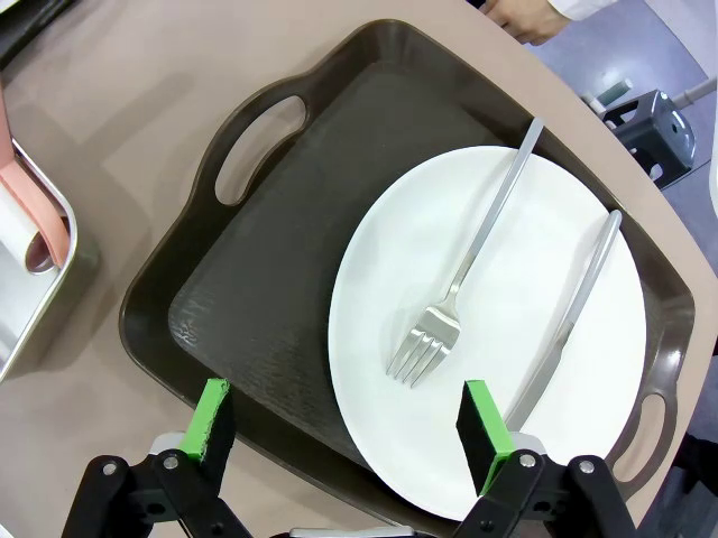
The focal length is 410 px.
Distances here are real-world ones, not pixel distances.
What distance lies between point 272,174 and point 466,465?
0.23 meters

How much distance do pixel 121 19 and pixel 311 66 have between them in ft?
0.56

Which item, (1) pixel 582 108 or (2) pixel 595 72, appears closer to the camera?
(1) pixel 582 108

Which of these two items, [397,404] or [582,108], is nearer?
[397,404]

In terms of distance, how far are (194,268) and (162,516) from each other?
170 mm

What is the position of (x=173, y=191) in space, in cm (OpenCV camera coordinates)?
(-12.0, -5.4, 23.9)

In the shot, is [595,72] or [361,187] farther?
[595,72]

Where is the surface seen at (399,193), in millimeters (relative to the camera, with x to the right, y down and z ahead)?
(24, -50, 243)

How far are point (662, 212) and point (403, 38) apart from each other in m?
0.30

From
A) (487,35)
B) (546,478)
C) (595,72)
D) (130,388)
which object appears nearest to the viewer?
(546,478)

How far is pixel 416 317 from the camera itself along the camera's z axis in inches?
9.52

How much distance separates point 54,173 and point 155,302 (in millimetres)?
129

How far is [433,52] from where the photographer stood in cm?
26.3

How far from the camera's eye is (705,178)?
1.60m

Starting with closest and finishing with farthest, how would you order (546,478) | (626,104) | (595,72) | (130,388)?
(546,478) < (130,388) < (626,104) < (595,72)

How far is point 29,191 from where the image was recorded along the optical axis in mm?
167

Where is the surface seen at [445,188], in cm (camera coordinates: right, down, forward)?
(5.4, -5.5, 25.0)

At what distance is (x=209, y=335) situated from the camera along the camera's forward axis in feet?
0.75

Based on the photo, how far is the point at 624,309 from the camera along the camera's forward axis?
27.6 cm

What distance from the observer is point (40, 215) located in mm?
170

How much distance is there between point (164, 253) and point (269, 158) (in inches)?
3.62

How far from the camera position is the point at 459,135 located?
11.07 inches

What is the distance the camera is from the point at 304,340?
0.24 meters
